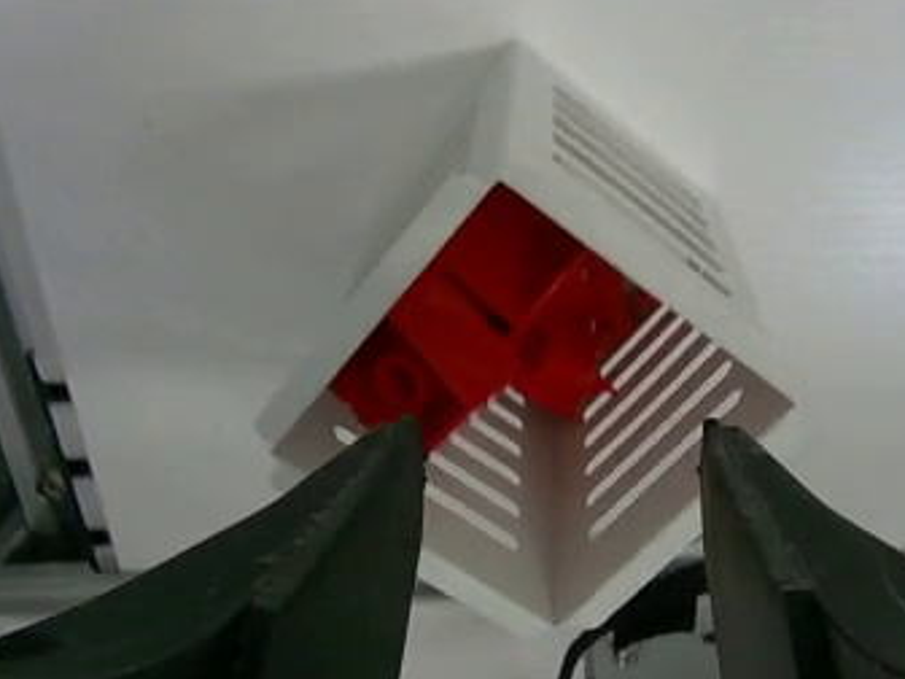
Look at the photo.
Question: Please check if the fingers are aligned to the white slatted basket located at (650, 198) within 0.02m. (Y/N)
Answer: N.

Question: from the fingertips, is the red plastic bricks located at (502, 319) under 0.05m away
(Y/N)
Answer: N.

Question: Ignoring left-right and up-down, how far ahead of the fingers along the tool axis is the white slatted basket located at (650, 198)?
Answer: Around 0.097m.

